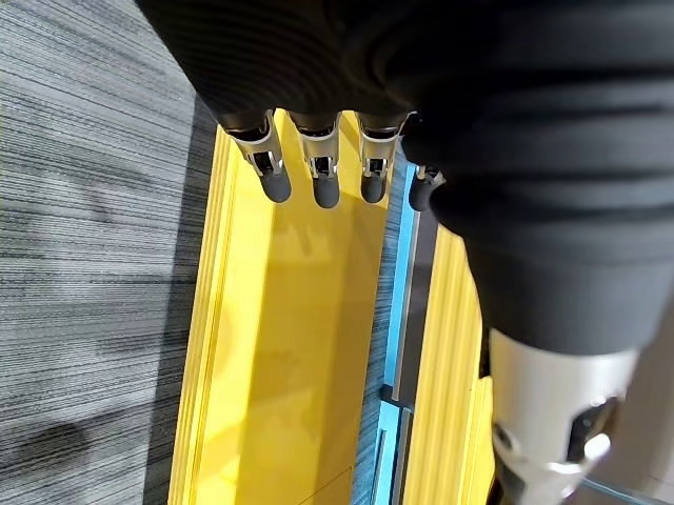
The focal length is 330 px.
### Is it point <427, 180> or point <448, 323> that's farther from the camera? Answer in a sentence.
Point <448, 323> is further away.

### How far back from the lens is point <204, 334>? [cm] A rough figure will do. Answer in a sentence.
It's 42 centimeters away.

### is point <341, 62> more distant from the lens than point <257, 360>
no

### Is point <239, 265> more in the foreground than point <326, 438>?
yes

